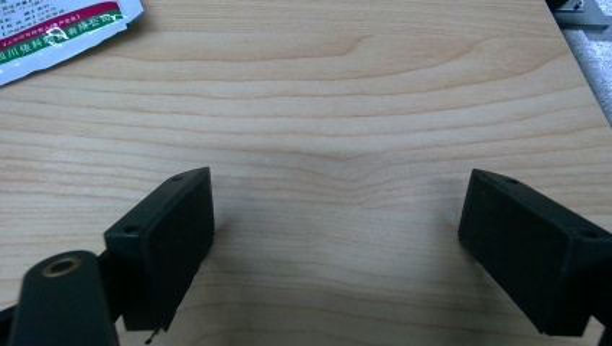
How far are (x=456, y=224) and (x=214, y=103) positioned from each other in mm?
101

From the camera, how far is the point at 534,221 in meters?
0.065

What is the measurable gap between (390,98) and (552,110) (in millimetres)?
65

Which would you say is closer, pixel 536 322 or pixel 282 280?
pixel 536 322

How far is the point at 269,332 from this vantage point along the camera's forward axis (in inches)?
3.54

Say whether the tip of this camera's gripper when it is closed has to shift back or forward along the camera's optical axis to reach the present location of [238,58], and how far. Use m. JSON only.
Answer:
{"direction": "forward", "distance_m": 0.027}

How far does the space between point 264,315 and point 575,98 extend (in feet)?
0.484

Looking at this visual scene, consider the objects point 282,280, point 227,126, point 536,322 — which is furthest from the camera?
point 227,126

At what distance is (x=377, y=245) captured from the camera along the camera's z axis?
10.1 centimetres

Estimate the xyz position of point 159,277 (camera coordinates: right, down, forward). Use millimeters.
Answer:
(-29, 21, 63)

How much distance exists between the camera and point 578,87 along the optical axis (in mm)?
131

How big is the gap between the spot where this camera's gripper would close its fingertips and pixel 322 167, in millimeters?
9

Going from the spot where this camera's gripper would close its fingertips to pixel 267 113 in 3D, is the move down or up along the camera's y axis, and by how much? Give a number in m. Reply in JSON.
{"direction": "up", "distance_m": 0.030}

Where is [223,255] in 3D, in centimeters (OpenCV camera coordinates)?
(-2.6, 2.6, 9.9)

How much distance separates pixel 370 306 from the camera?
93 mm

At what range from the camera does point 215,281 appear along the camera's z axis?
96 millimetres

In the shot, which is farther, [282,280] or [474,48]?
[474,48]

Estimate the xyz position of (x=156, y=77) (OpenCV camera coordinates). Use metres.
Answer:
(-0.064, -0.041, 0.134)

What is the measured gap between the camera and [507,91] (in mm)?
130

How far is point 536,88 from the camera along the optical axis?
13.1 centimetres

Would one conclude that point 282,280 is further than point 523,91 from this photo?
No

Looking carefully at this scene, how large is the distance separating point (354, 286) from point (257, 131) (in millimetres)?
65

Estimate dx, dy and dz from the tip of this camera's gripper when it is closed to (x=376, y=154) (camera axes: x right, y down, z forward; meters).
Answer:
(0.017, -0.013, 0.004)

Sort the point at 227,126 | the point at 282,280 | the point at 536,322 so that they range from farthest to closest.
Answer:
the point at 227,126 → the point at 282,280 → the point at 536,322

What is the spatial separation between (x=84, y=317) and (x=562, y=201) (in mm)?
138

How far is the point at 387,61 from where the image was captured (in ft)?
0.452

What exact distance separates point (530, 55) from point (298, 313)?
147 mm
